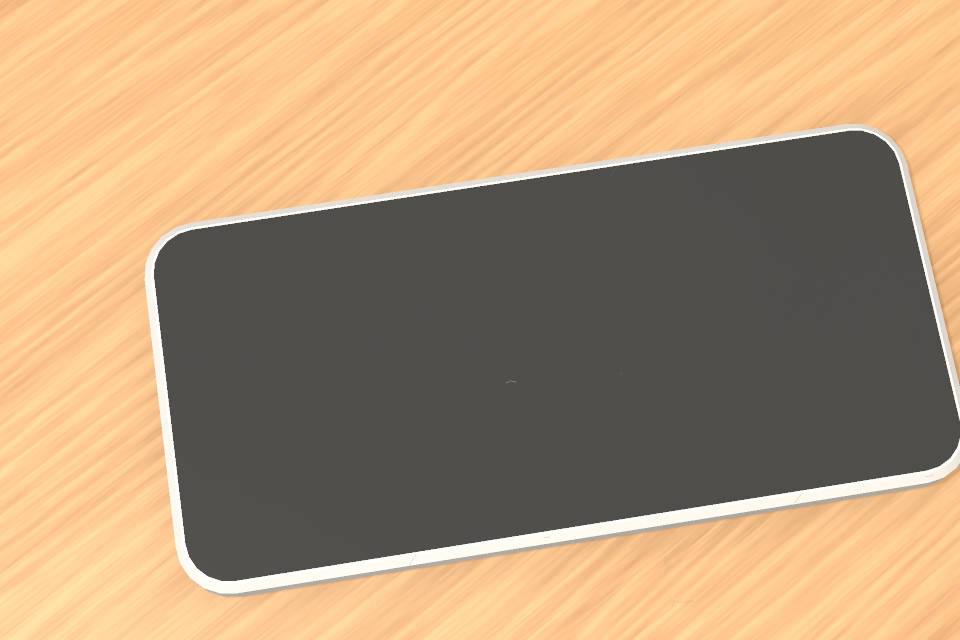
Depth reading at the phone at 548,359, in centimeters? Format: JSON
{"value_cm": 32.9}

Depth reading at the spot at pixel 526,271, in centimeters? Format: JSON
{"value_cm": 33.3}

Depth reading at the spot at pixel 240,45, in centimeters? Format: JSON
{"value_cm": 35.4}

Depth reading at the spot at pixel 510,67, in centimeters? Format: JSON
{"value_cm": 35.3}

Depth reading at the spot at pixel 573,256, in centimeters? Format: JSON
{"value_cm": 33.4}

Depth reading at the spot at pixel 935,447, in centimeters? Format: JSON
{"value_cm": 32.5}

